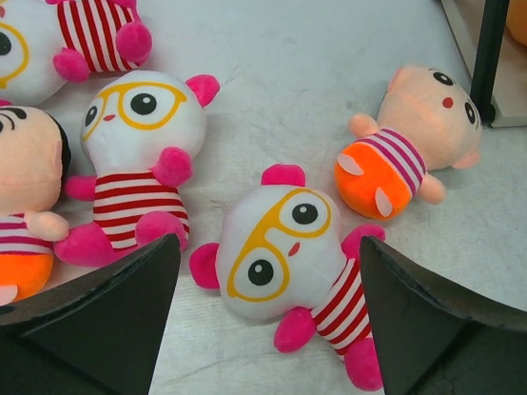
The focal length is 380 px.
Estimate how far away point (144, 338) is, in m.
0.112
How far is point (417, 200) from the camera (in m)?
0.417
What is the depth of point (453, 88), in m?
0.364
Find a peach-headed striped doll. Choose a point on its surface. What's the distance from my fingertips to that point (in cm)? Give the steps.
Where the fingertips would meet: pixel (270, 242), depth ≈ 14.9 cm
Peach-headed striped doll: pixel (428, 128), depth ≈ 35.0 cm
Ahead = object depth - fingertip depth = 35.0 - 14.9 = 20.1 cm
Right of the fingertips ≈ 14.1 cm
Down from the fingertips ≈ -8.4 cm
Distance = √(ahead² + right² + down²) = √(20.1² + 14.1² + (-8.4)²) = 25.9 cm
